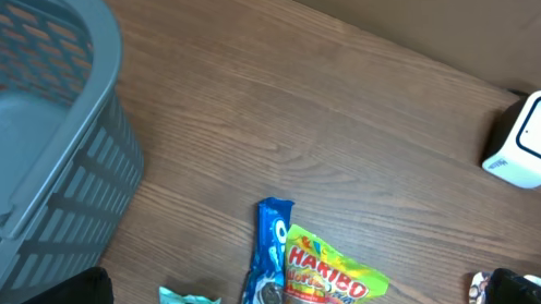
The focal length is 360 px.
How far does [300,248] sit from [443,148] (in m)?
0.287

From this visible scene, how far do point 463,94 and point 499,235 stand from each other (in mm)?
238

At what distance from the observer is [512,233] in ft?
1.679

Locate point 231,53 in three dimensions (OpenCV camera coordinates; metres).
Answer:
(-0.061, -0.156, 0.575)

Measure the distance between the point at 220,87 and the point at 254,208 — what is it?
19.5 cm

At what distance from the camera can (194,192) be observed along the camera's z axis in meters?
0.504

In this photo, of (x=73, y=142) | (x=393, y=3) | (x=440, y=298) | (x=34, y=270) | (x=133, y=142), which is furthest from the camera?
(x=393, y=3)

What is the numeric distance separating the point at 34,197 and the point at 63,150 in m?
0.033

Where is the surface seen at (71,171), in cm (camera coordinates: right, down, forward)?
(-15.1, 1.5, 27.9)

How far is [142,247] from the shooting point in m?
0.478

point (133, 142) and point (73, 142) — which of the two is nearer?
point (73, 142)

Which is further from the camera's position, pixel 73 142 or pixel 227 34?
pixel 227 34

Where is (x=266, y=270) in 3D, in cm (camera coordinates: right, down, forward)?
(-0.4, 15.2, 45.0)

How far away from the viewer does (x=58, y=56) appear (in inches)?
14.60

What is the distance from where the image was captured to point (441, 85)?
583 millimetres

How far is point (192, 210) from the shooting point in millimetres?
496

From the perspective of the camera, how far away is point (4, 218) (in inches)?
8.65

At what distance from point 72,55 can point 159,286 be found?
29.4cm

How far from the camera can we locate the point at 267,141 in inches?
21.02

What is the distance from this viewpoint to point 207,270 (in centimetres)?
47.3

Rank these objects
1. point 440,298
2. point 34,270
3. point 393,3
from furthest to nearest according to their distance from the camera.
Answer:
point 393,3 > point 440,298 > point 34,270

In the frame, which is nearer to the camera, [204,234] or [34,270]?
[34,270]

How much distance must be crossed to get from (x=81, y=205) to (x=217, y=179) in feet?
0.687
